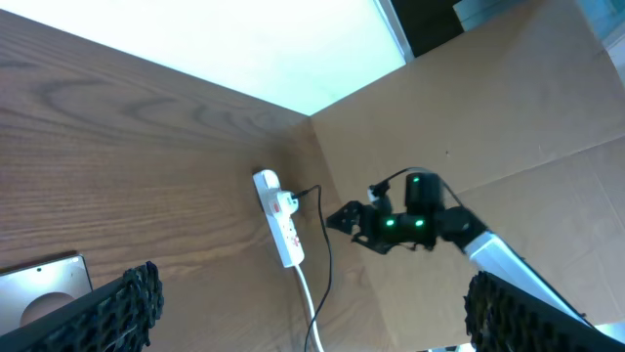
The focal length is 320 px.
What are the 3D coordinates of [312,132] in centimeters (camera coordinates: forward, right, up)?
(107.9, -0.7, 14.8)

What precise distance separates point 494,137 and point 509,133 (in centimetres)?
3.5

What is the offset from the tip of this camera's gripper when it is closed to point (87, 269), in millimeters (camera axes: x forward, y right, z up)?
(237, -240, -65)

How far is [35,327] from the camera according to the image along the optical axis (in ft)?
0.198

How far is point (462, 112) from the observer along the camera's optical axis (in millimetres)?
869

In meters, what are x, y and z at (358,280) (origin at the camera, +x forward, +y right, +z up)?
(0.942, 0.130, -0.308)

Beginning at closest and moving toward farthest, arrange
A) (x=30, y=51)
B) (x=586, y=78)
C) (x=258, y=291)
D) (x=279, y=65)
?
(x=30, y=51) < (x=258, y=291) < (x=279, y=65) < (x=586, y=78)

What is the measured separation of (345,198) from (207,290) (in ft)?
2.074

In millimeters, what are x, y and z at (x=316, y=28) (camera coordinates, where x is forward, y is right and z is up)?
(612, 3, 285)

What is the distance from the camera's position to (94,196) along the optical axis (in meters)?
0.368

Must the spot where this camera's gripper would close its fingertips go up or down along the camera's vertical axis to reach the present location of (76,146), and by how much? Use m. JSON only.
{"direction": "up", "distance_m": 0.069}

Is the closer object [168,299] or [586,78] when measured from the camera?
[168,299]

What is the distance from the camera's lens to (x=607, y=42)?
74.2cm

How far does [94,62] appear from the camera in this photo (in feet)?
1.415

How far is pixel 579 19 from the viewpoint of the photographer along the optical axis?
75.1 cm

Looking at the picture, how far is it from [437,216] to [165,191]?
0.430 meters

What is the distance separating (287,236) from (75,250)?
0.378 m

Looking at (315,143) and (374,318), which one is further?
(315,143)

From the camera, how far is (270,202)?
640mm

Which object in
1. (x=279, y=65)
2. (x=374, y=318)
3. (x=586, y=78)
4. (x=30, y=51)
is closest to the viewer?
(x=30, y=51)

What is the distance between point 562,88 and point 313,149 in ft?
2.206

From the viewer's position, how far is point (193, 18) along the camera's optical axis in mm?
476

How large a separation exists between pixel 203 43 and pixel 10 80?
0.902 ft

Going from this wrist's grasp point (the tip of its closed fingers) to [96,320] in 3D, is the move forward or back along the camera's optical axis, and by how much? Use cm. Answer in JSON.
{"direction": "back", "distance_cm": 2.5}

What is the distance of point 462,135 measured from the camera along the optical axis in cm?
87.0

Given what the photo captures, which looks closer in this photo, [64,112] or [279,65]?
[64,112]

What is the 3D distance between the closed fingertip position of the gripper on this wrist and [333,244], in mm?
809
